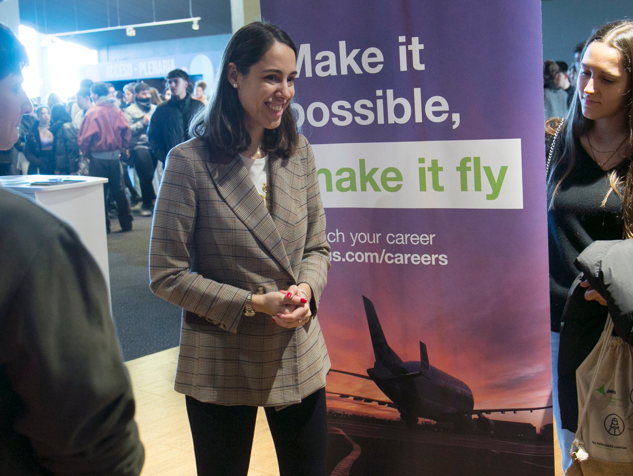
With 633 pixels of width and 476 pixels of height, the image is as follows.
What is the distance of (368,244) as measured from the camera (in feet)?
7.20

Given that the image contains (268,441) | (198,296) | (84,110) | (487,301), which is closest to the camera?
(198,296)

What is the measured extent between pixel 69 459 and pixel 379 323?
146 cm

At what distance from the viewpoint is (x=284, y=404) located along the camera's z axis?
1788mm

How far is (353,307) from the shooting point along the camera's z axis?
224 centimetres

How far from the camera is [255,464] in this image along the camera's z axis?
3.31 metres

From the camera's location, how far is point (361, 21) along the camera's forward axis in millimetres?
2092

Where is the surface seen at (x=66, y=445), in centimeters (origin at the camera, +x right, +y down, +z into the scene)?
(-27, 23, 80)

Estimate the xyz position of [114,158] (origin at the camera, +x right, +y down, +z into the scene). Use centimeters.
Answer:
(-242, -96, 884)

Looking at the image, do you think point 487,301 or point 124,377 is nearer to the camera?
point 124,377

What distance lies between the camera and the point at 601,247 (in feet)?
6.02

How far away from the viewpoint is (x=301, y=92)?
7.22ft

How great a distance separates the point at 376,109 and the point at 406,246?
1.32 ft

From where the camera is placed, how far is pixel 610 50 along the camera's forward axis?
197 cm

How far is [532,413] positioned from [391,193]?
730 millimetres

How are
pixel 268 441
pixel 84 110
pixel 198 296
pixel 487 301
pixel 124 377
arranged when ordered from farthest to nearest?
pixel 84 110, pixel 268 441, pixel 487 301, pixel 198 296, pixel 124 377

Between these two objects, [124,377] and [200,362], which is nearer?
[124,377]

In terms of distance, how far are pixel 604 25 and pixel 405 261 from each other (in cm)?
85

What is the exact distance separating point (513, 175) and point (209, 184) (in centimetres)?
81

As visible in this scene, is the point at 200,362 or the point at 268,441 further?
the point at 268,441

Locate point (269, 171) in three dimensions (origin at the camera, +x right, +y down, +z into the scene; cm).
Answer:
(-12, -17, 189)

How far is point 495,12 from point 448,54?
158mm

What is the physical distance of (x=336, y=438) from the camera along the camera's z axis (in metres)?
2.29
